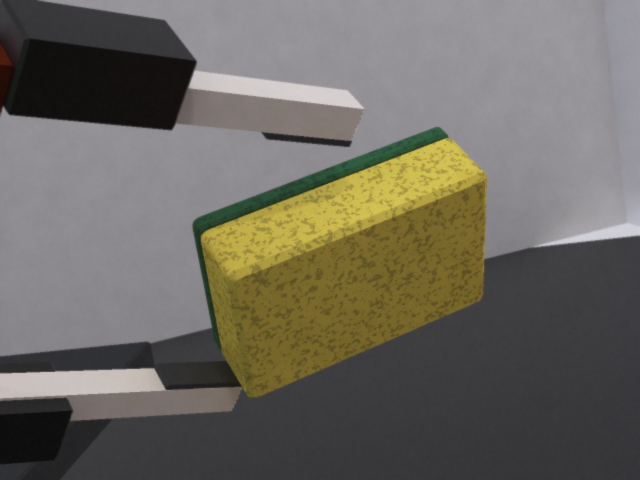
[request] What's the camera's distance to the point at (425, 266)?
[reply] The camera is 39 cm from the point at (425, 266).
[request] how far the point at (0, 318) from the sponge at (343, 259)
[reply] That's roughly 363 cm.
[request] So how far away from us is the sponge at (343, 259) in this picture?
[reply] Somewhere near 37 cm.
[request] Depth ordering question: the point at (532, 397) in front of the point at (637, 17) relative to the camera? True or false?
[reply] true
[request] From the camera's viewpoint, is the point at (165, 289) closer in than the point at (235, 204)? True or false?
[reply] false
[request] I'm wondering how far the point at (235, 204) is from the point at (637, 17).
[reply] 404 cm
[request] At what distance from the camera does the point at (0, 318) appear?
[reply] It's about 383 cm away.
